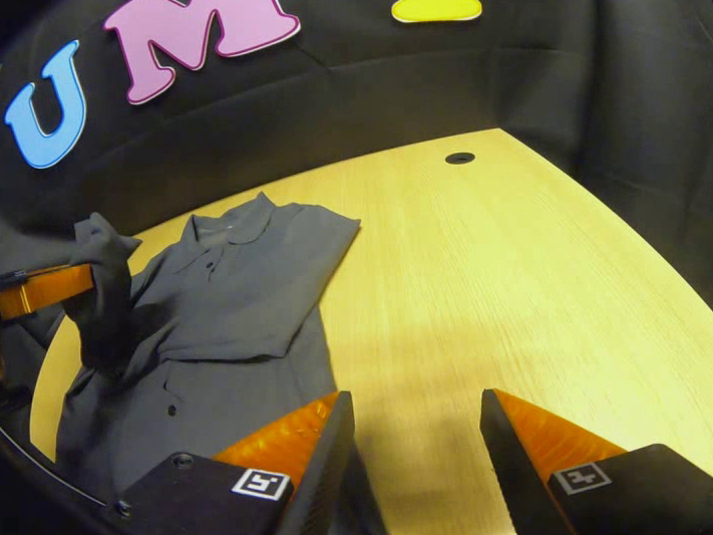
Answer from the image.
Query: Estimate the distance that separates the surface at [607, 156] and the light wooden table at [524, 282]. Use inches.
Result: about 17.5 inches
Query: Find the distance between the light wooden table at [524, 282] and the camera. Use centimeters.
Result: about 28.4 centimeters
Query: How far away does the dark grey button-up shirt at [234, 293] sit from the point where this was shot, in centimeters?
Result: about 39.8 centimeters
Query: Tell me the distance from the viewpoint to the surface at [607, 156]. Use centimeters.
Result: about 45.0 centimeters
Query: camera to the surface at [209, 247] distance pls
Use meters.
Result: about 0.537 meters
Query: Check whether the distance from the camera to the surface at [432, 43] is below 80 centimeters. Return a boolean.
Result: true
